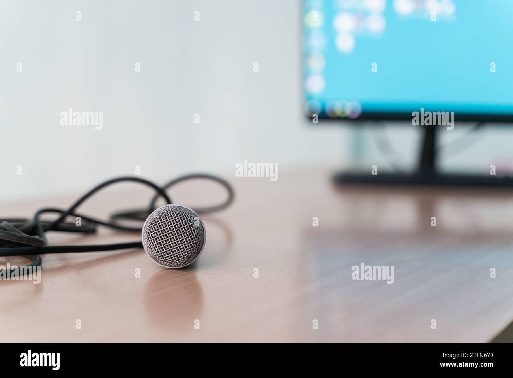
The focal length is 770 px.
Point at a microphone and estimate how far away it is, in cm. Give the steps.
Pixel: (173, 236)
Edges: (148, 216), (199, 255)
Apparent size = √((199 − 148)² + (255 − 216)²) = 64 px
Physical size ≈ 5.1 cm
Distance = focal length × physical size ÷ apparent size = 770 × 5.1 ÷ 64 = 61.4 cm
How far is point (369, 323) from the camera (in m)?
0.524
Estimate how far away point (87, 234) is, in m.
0.727
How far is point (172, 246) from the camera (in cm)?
61.3
